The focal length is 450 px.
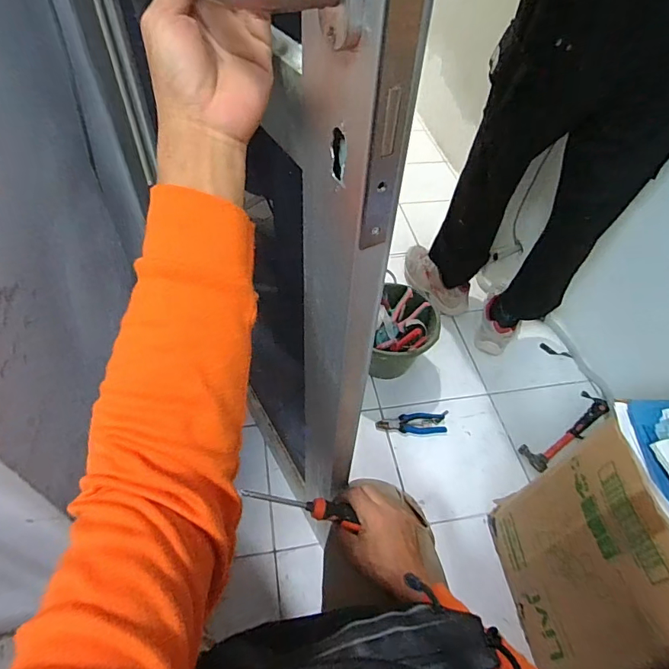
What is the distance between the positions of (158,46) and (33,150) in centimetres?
35.9

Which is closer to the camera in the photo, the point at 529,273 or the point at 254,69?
the point at 254,69

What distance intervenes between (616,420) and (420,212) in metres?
1.252

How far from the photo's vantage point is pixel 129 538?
24.6 cm

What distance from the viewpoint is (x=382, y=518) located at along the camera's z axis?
56.1 cm

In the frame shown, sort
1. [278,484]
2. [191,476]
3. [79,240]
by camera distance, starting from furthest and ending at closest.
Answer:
[278,484]
[79,240]
[191,476]

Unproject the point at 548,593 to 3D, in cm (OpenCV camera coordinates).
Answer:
(36.4, 44.0, 75.7)

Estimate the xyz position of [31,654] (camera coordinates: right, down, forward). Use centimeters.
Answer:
(-14.2, 15.0, 21.0)

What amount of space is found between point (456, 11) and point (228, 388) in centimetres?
211.6

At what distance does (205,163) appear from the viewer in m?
0.304

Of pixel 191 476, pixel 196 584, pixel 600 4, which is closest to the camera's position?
pixel 196 584

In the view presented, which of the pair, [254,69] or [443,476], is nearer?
[254,69]

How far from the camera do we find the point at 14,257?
1.489 ft

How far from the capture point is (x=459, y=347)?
4.221 ft

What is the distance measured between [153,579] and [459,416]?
1006mm

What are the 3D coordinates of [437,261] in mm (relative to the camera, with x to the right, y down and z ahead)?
(303, -213, 1307)

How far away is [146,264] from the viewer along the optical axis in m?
0.304

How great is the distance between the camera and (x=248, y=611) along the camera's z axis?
2.716 ft

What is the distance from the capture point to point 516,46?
2.730 feet

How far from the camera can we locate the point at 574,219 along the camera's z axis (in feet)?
3.343

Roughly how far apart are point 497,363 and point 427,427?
1.020ft

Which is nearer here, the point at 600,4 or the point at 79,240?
the point at 79,240

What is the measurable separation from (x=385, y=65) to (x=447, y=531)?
950 millimetres
